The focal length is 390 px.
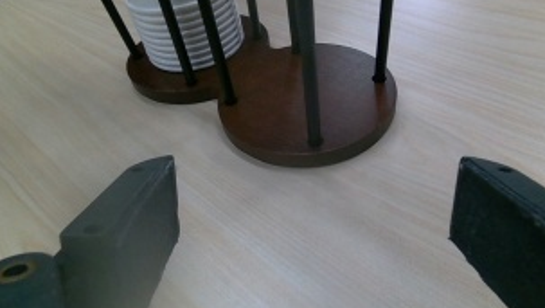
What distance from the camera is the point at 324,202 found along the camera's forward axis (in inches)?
7.49

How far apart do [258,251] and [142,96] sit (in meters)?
0.157

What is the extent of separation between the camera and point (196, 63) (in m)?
0.265

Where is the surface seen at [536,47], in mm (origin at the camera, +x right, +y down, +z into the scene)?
(174, -70, 252)

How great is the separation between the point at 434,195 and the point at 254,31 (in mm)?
173

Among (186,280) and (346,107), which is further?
(346,107)

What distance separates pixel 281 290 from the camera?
0.162 metres

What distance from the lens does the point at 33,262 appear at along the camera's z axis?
0.064 meters

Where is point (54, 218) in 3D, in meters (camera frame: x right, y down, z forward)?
(-0.115, 0.034, 0.209)

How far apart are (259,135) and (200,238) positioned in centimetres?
6.4

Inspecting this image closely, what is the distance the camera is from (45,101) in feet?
0.957

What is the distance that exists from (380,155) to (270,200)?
0.206ft

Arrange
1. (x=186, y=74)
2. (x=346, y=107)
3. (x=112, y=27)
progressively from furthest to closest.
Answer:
(x=112, y=27)
(x=186, y=74)
(x=346, y=107)

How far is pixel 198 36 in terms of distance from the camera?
0.253 meters

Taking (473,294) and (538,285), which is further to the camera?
(473,294)

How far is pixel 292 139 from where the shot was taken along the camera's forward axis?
208mm

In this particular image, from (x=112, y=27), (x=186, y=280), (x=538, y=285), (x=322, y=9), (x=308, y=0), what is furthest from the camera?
(x=112, y=27)

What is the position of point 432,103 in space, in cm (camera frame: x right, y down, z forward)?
(9.5, -3.0, 22.9)

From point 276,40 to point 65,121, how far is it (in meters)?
0.163

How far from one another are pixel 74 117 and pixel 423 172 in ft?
0.749

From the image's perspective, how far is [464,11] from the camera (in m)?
0.296

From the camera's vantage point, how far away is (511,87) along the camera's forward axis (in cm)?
22.9

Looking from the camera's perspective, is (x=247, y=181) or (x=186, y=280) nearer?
(x=186, y=280)
